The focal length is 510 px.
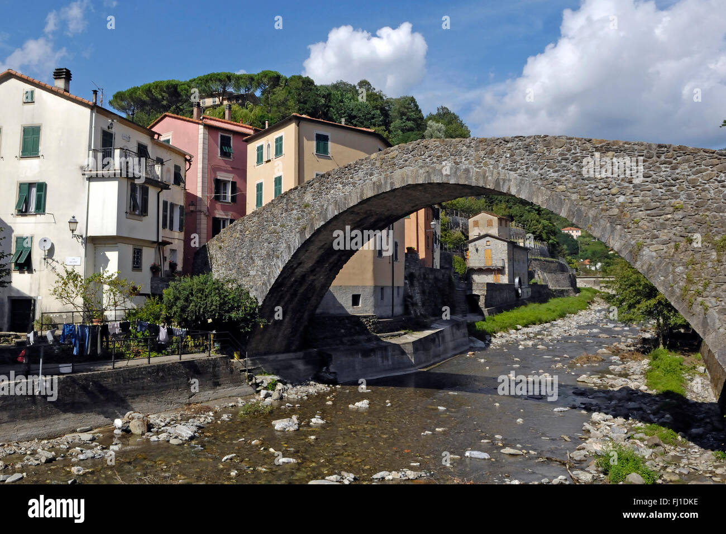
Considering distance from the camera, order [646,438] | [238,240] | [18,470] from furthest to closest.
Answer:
[238,240] → [646,438] → [18,470]

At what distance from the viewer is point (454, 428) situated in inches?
521

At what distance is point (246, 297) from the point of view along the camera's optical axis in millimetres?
17219

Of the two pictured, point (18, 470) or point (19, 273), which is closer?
point (18, 470)

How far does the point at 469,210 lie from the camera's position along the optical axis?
56.8m

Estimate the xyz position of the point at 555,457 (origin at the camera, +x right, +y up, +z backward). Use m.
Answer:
(4.05, -4.00, -10.79)

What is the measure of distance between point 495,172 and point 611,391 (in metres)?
9.53

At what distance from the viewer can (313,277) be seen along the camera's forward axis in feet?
61.8

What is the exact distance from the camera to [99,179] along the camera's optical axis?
16.6 metres

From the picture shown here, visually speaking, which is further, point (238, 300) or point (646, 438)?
point (238, 300)

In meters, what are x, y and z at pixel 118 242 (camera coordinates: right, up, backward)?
(-8.07, 0.80, -16.91)

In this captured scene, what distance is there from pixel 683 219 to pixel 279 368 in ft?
43.9

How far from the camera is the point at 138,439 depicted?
11.5 m

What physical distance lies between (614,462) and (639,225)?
4433 mm

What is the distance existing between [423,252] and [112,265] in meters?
20.3

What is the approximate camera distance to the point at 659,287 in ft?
30.7

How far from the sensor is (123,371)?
12.7 meters

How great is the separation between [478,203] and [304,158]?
40861 millimetres

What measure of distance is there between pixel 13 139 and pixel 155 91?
36808 mm

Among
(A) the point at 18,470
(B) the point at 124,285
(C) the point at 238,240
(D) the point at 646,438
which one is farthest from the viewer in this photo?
(C) the point at 238,240

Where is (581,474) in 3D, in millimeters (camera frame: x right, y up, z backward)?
(4082, -3884, -9602)

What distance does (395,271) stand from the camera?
2556 cm

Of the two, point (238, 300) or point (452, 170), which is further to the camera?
point (238, 300)
